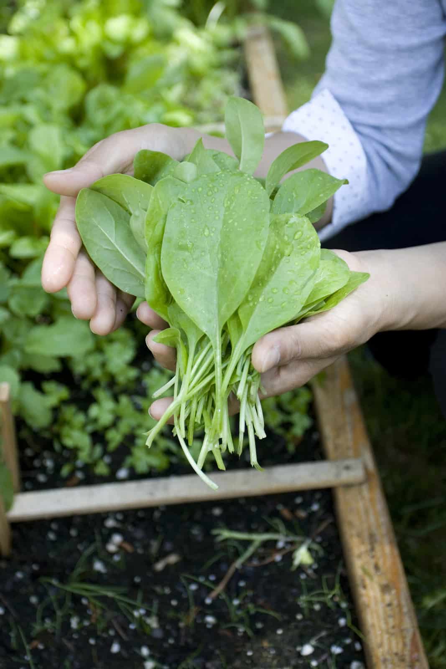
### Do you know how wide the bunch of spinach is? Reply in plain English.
I'd put it at 16.5 centimeters.

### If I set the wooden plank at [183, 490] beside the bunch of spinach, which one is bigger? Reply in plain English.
The wooden plank wins.

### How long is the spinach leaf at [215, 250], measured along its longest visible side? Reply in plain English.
14.7 centimeters.

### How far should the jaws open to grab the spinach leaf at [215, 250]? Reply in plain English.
My estimate is 5.9 centimeters.

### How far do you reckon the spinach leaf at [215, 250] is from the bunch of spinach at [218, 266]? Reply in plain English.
I get 1.0 centimeters.

